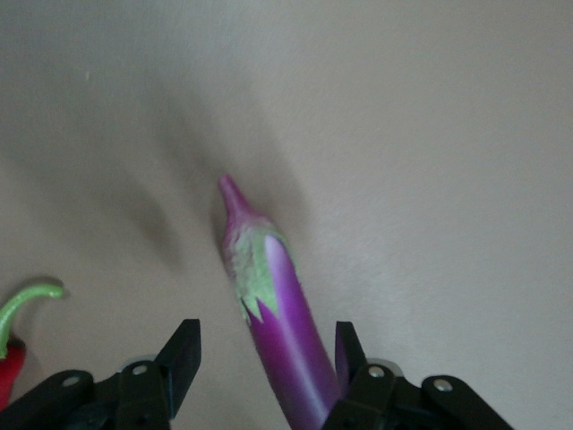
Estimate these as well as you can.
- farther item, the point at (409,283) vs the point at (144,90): The point at (409,283).
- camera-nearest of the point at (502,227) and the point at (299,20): The point at (299,20).
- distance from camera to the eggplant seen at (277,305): 16.0 centimetres.
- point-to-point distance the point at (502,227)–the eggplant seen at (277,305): 15.7 centimetres.
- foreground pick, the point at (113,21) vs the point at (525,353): The point at (113,21).
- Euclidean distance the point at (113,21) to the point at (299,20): 9.4 centimetres.
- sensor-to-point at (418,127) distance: 20.0 centimetres.
